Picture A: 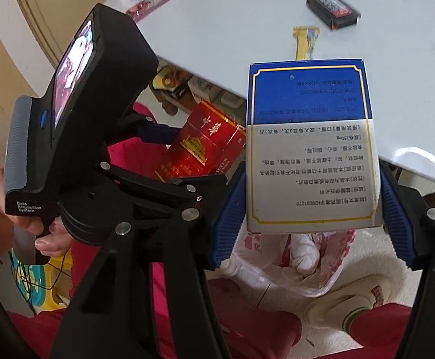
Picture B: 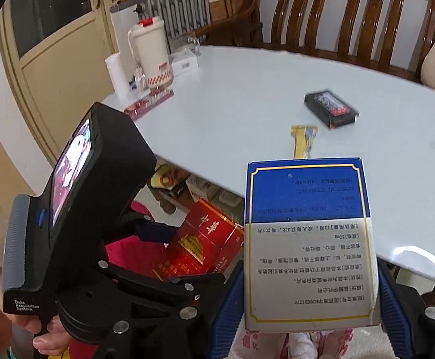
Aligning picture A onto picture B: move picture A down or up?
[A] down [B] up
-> [A] down
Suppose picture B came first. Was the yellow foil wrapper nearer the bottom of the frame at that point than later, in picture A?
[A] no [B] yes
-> [B] yes
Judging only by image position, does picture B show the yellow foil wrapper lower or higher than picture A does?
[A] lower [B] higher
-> [A] lower
